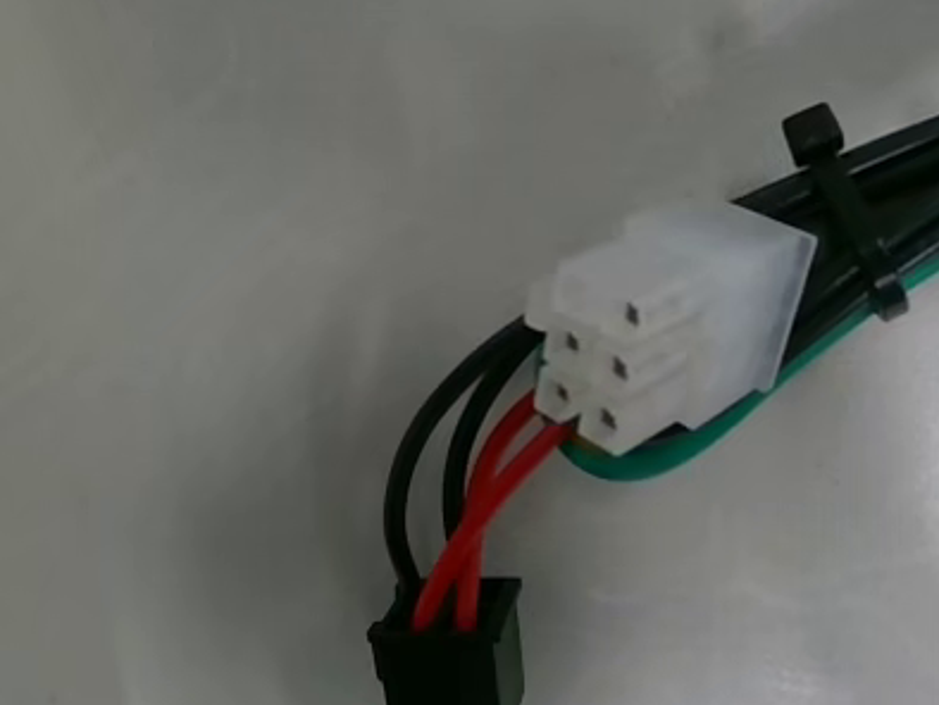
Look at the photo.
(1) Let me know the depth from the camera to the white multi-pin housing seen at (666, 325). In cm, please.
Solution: It's about 6.3 cm away.
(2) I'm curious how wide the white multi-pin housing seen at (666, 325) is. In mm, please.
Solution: Somewhere near 17 mm.
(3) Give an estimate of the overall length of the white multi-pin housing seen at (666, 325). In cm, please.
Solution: I make the white multi-pin housing seen at (666, 325) about 2.5 cm.
